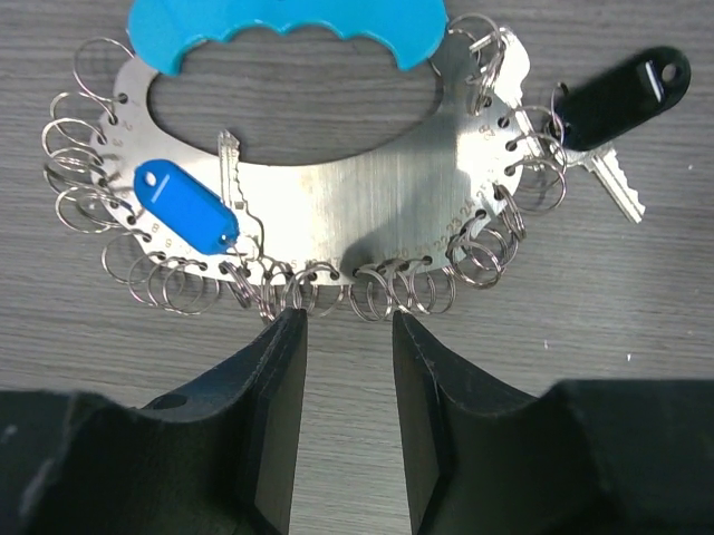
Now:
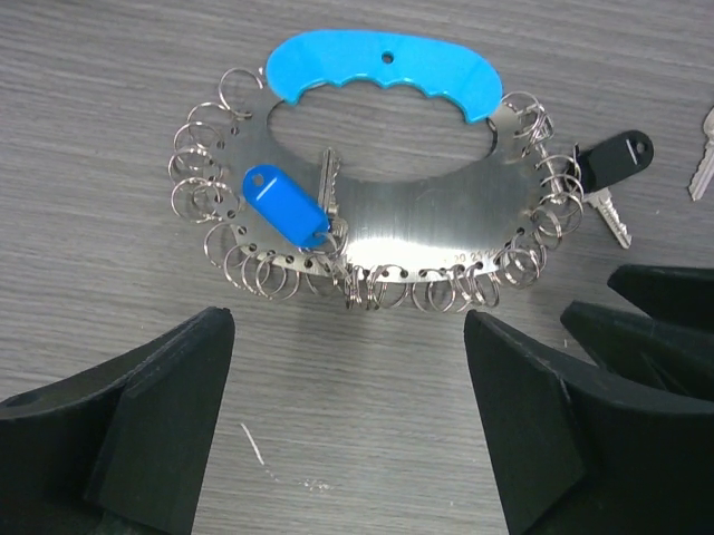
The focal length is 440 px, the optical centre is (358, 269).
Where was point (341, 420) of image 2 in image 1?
hidden
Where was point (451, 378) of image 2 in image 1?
hidden
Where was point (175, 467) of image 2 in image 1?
on the gripper
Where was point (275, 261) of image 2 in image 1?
[187, 269]
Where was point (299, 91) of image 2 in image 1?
[175, 58]
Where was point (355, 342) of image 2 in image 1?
hidden
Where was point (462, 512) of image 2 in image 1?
hidden
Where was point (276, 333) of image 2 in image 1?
[205, 343]
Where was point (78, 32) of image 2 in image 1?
out of view
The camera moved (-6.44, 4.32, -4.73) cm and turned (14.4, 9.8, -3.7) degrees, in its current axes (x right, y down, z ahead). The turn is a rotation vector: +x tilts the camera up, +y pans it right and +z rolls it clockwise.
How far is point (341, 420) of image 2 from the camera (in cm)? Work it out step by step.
In image 1: hidden, so can't triangulate
Depth ≈ 22.1 cm
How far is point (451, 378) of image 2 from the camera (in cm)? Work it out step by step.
In image 1: hidden, so can't triangulate
Depth ≈ 22.4 cm
